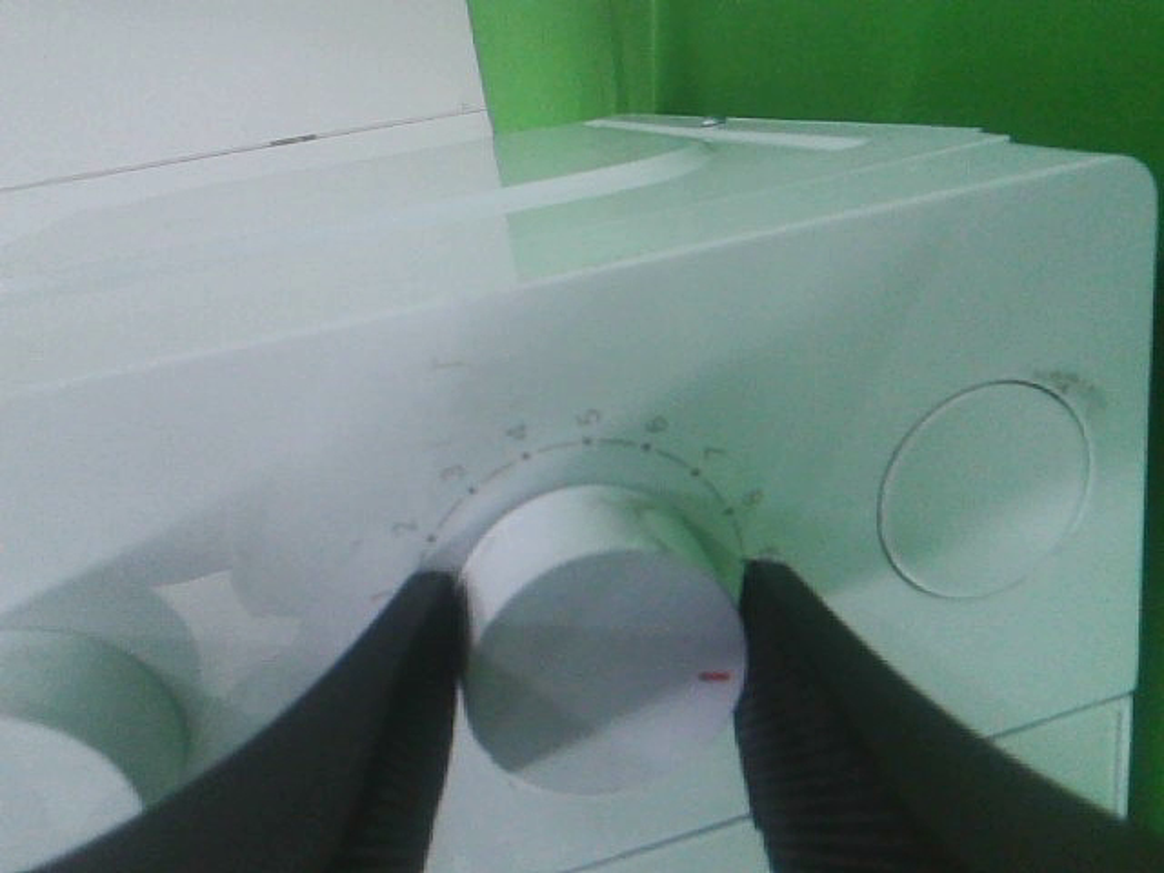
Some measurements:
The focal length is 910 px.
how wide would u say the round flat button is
33 mm

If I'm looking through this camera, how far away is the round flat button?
131 mm

